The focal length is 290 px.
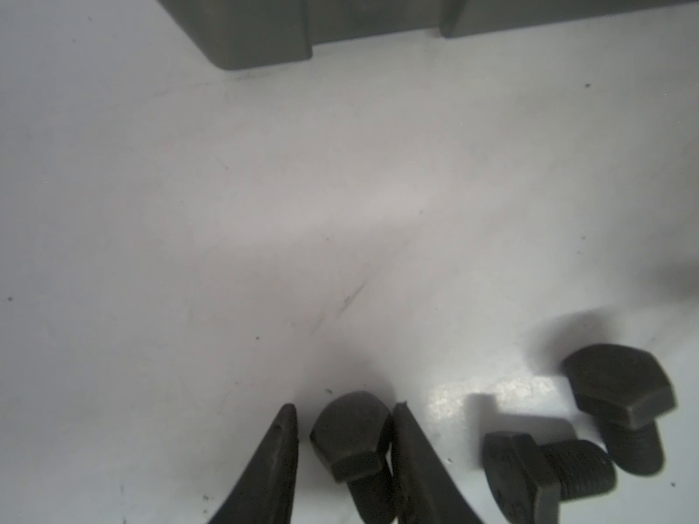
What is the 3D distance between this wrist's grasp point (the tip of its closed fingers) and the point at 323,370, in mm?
17

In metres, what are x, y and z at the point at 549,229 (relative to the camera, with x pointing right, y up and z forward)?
(0.063, 0.010, 0.093)

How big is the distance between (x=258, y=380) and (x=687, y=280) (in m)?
0.142

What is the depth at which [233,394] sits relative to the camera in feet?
0.324

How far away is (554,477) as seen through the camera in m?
0.081

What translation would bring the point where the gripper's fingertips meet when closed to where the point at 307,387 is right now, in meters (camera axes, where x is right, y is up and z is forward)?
(-0.012, 0.010, 0.003)

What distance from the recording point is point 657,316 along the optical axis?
0.096m

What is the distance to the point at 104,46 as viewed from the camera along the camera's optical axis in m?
0.088

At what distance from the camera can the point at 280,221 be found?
0.093 metres

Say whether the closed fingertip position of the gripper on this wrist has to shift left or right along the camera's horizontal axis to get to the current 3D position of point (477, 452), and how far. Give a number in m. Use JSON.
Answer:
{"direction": "right", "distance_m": 0.045}

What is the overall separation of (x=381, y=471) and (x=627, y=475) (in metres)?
0.086

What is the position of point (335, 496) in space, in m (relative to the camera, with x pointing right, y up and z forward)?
(-0.005, -0.075, 0.102)

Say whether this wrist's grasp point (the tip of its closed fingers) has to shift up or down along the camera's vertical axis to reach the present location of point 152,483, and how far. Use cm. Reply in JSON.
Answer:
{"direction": "down", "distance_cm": 2.2}

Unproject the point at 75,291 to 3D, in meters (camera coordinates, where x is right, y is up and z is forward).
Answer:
(-0.089, -0.009, 0.094)

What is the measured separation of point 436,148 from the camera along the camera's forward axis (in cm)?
9.1

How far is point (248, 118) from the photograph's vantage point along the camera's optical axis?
9.0 cm

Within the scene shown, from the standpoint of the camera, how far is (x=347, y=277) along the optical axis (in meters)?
0.095

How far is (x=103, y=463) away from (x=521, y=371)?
0.143m

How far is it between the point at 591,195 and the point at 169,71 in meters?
0.136

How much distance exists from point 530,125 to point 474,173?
0.022m

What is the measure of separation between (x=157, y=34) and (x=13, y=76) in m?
0.047

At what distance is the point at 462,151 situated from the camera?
0.091 meters
